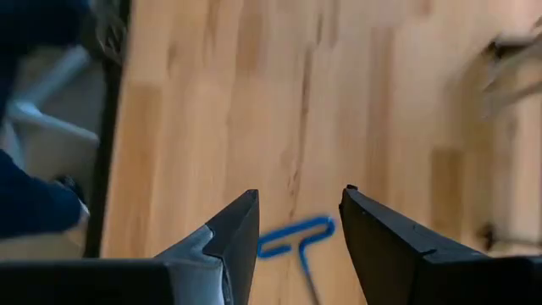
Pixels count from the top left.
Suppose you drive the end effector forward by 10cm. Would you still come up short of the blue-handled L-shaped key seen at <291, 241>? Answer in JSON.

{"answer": true}

